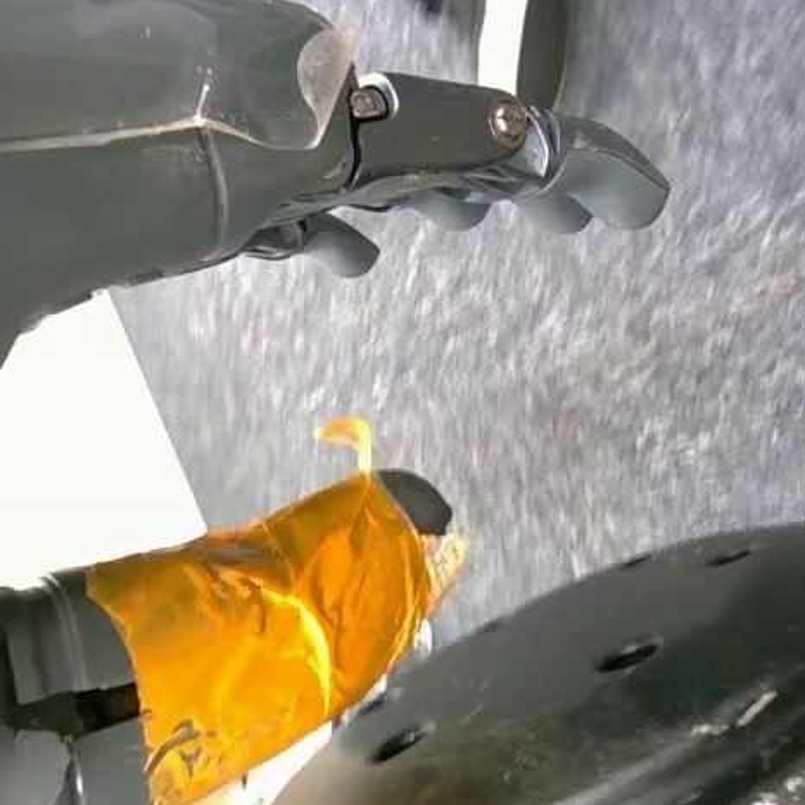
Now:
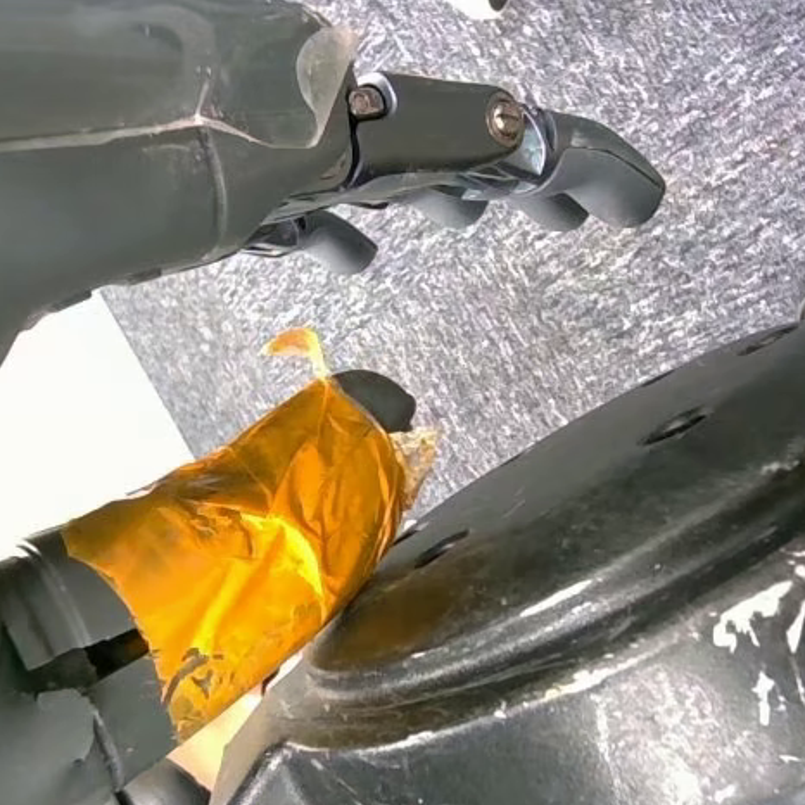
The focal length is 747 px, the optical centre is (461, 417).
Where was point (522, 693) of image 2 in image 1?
out of view
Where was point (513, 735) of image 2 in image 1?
out of view
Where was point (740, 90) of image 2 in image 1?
[761, 228]
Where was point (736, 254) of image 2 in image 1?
[751, 383]
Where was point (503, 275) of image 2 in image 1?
[522, 383]
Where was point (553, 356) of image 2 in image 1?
[566, 465]
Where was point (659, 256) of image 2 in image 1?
[675, 377]
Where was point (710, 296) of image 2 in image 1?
[724, 419]
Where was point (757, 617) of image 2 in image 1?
out of view
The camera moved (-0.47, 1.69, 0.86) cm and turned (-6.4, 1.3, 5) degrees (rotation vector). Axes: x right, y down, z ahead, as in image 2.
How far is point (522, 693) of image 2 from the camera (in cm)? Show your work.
Same point in image 1: out of view, so can't triangulate
Depth ≈ 6.8 cm
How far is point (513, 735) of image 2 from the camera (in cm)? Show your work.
Same point in image 1: out of view, so can't triangulate
Depth ≈ 6.9 cm
